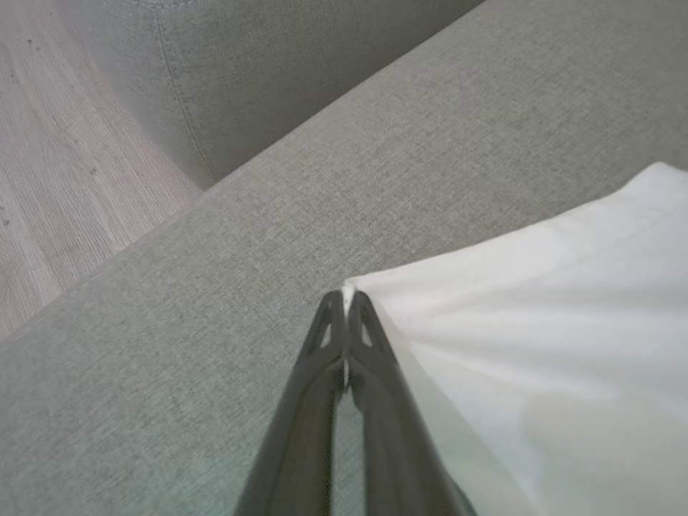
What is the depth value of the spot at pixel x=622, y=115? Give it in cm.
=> Depth: 14.0 centimetres.
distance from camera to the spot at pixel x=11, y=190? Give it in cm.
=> Looks like 56.7 centimetres.
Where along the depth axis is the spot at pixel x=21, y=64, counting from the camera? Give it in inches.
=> Looks like 25.1 inches.
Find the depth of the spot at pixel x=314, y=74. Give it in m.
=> Roughly 0.289 metres from the viewpoint.
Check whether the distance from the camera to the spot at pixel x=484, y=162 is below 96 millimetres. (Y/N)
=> N
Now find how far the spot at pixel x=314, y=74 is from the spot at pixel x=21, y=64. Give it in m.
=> Approximately 0.709 metres.
